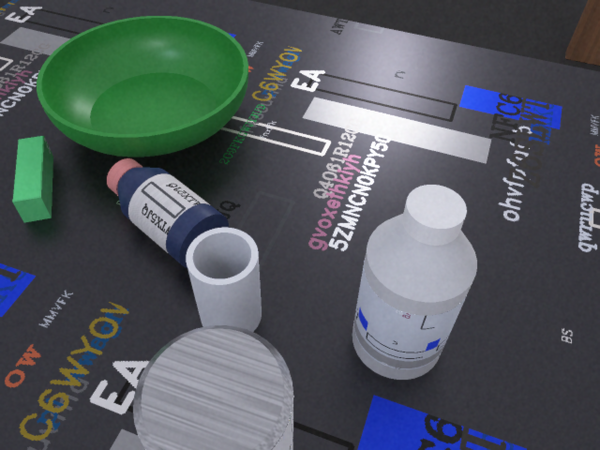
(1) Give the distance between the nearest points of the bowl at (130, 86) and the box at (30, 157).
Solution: 0.013 meters
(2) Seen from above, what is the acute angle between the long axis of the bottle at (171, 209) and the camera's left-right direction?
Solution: 43°
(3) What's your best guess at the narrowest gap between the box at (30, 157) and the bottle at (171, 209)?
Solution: 0.049 meters
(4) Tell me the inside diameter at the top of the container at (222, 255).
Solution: 0.036 meters
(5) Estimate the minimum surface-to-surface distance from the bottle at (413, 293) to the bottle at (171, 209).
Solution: 0.114 meters
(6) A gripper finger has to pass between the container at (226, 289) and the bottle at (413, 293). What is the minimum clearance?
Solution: 0.064 meters
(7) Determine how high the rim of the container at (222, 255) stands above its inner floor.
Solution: 0.065 meters
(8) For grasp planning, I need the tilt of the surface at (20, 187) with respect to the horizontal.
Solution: 1°
